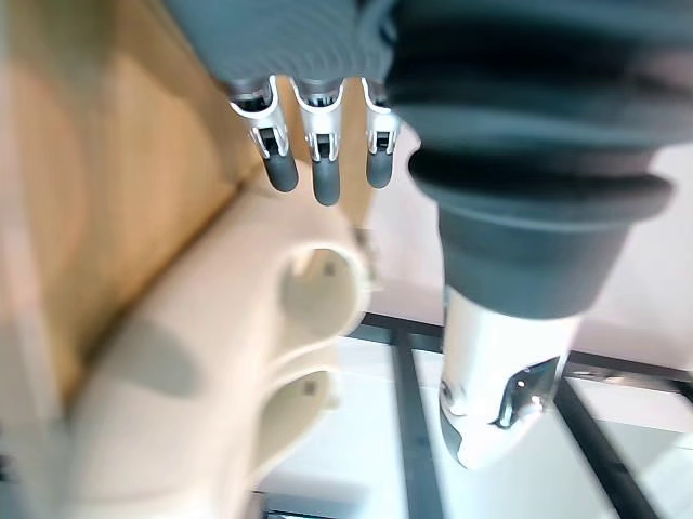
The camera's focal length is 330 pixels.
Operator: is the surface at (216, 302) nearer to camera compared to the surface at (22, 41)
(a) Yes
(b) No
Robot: (b) No
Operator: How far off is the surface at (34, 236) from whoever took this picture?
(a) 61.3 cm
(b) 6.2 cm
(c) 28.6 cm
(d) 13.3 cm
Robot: (b) 6.2 cm
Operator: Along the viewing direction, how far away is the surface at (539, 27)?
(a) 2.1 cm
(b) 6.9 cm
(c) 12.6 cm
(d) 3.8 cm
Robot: (d) 3.8 cm
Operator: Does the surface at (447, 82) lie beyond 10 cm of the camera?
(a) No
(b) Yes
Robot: (a) No
